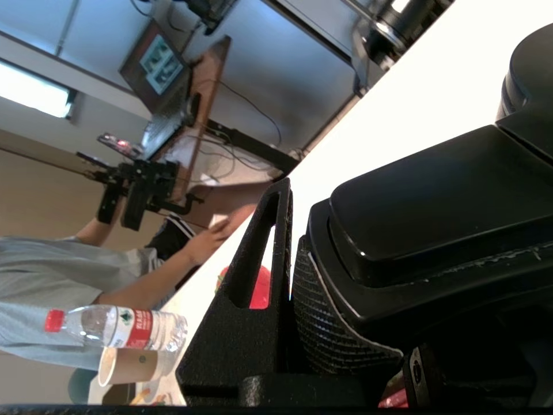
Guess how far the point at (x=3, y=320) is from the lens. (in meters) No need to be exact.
It's roughly 0.88m from the lens.
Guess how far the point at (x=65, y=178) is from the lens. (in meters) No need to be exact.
It's roughly 3.01m from the lens.
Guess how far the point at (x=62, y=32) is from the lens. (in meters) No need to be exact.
It's roughly 1.45m from the lens.
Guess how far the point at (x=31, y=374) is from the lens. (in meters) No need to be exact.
It's roughly 1.89m from the lens.
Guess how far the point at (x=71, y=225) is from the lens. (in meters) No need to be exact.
It's roughly 2.66m from the lens.
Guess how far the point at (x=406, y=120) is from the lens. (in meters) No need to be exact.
It's roughly 0.38m from the lens.
